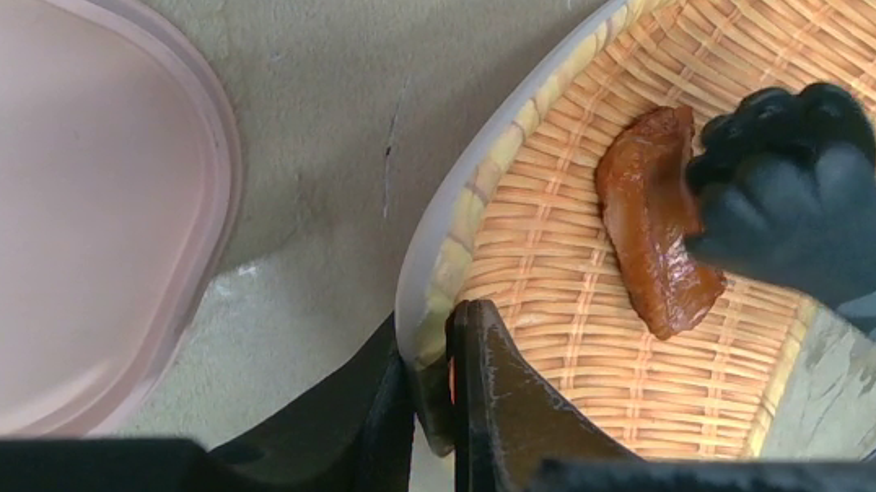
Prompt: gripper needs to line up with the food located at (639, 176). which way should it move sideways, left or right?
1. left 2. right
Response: 2. right

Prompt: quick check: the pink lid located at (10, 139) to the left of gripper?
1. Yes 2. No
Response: 1. Yes

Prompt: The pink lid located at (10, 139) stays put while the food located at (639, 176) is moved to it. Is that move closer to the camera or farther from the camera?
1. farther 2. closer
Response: 2. closer

